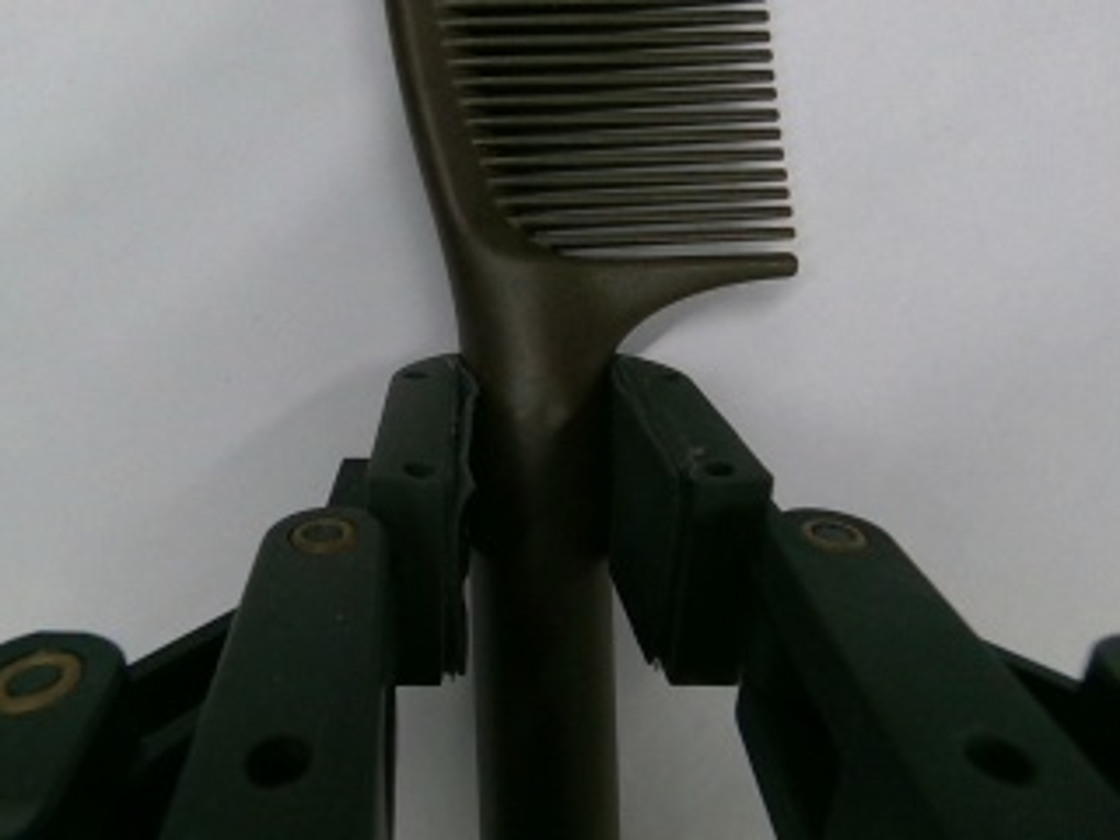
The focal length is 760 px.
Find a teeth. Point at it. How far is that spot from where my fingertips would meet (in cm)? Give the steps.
Where the fingertips would meet: pixel (552, 464), depth ≈ 11.2 cm
Teeth: pixel (614, 89), depth ≈ 9.2 cm
Ahead = object depth − fingertip depth = 9.2 − 11.2 = -2.0 cm
Right of the fingertips ≈ 0.6 cm
Down from the fingertips ≈ -4.7 cm
Straight-line distance = √(ahead² + right² + down²) = √((-2.0)² + 0.6² + (-4.7)²) = 5.1 cm
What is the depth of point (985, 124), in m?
0.101
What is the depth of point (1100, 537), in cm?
10.3
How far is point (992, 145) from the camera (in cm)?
10.1
